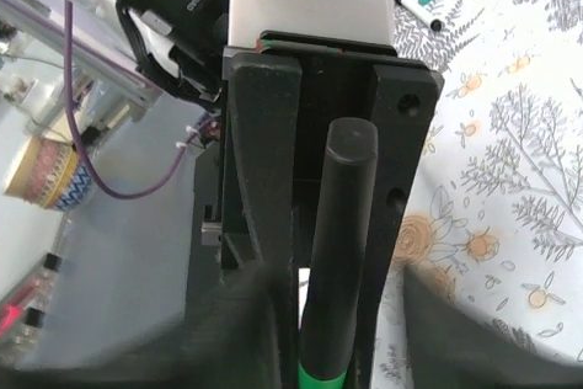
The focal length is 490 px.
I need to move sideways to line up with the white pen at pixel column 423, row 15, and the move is 0.075 meters to the right.
